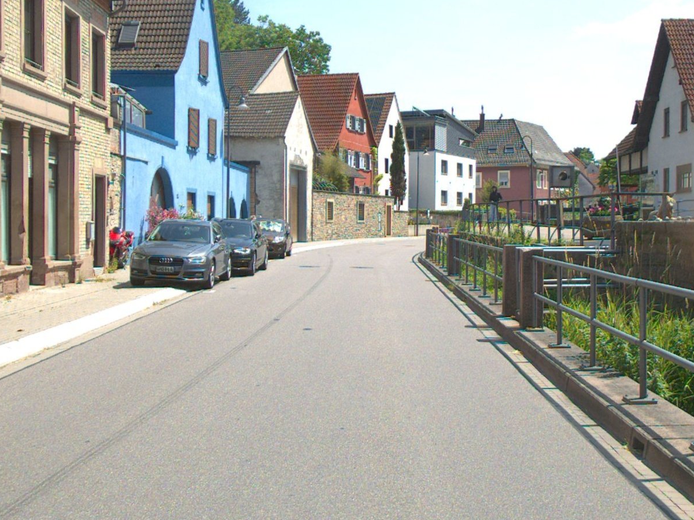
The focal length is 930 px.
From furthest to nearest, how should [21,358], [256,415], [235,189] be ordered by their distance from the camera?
[235,189] → [21,358] → [256,415]

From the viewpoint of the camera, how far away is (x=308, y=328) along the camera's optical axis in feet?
46.2

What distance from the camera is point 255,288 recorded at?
70.8 feet

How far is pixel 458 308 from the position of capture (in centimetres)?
1776

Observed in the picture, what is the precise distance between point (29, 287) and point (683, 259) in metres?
12.5

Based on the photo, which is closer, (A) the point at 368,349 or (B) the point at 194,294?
(A) the point at 368,349

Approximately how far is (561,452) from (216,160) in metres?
35.2

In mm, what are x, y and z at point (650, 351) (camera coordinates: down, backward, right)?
(750, -7994, 2609)

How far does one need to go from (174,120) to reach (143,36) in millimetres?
3844

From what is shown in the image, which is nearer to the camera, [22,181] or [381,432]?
[381,432]

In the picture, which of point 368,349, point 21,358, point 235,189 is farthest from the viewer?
point 235,189

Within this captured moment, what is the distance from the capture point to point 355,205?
207 ft

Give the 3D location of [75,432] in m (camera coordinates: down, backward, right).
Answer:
(1.24, -7.11, -2.04)

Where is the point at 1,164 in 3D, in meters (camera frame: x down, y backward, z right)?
(-1.66, -17.06, -6.27)

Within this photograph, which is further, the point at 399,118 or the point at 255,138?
the point at 399,118

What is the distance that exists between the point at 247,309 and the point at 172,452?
1019 centimetres

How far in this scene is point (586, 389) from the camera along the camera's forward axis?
8864 millimetres

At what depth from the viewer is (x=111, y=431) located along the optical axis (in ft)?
23.6

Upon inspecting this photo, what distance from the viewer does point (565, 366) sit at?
32.8 ft

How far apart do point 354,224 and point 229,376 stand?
5343 centimetres

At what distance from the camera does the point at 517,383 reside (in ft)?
32.1

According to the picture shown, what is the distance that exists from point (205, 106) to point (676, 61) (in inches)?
801

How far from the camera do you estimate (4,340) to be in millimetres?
11779
